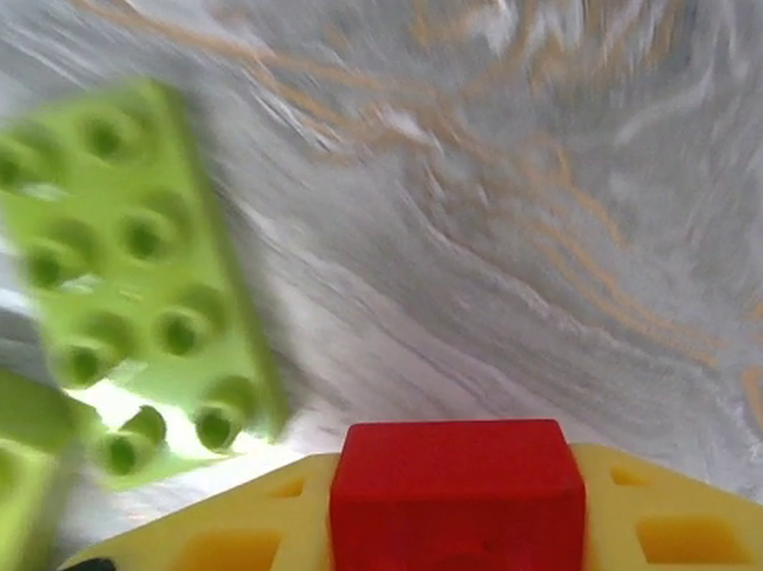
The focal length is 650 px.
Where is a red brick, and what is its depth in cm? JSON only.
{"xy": [458, 525], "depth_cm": 7.1}
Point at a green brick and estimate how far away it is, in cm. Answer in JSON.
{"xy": [132, 279], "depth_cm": 10.4}
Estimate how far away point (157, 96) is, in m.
0.100
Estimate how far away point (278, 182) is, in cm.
11.2
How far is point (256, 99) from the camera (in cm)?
11.0
